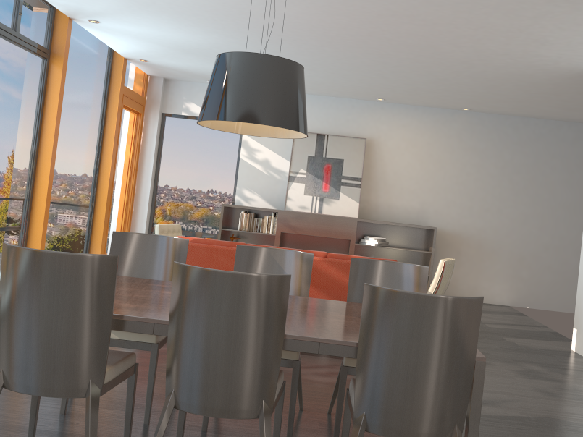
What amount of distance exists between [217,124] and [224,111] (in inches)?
17.2

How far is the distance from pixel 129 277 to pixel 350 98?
744cm

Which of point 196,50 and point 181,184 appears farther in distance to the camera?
point 181,184

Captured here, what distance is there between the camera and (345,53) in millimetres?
7635

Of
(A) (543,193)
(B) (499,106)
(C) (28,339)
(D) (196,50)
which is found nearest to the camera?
(C) (28,339)

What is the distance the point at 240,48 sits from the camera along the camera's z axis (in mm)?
8014

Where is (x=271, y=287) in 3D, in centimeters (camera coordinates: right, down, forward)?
(-8, 27, 250)

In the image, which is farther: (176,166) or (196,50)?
(176,166)

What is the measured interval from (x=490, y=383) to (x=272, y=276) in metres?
3.31

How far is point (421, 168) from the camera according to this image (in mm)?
10602

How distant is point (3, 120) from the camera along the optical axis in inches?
266

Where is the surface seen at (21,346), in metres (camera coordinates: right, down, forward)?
(-1.05, 0.50, 2.58)

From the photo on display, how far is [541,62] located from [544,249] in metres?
4.37

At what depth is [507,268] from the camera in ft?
34.5

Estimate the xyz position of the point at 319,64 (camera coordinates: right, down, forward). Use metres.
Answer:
(0.36, -2.04, 8.38)

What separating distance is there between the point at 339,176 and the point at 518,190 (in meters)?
3.00

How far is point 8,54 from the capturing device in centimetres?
669

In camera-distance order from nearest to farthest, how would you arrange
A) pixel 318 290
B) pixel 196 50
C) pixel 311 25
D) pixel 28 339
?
pixel 28 339 < pixel 318 290 < pixel 311 25 < pixel 196 50

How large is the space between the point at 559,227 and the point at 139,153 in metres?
7.07

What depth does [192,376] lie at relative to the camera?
2.55 m

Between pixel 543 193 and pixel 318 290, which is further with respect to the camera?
pixel 543 193

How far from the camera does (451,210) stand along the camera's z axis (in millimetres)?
10575

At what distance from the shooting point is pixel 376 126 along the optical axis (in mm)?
10647
